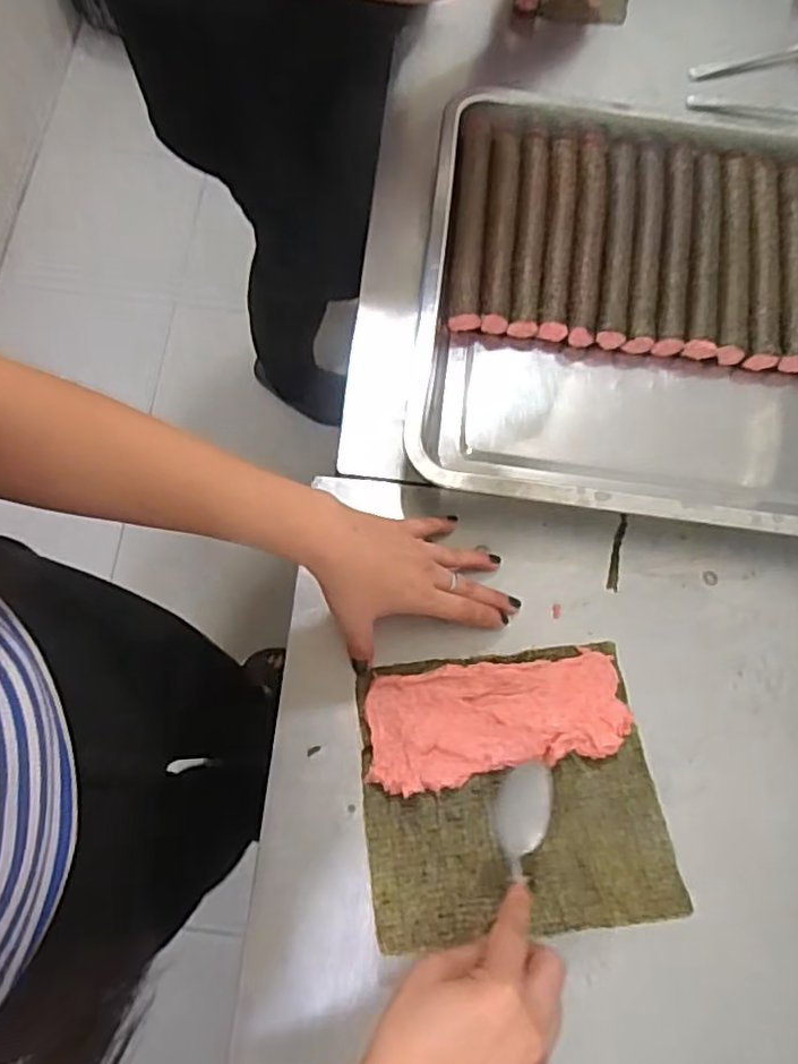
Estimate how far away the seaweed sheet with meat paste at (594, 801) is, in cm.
48.1
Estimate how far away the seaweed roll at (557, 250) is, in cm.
61.7
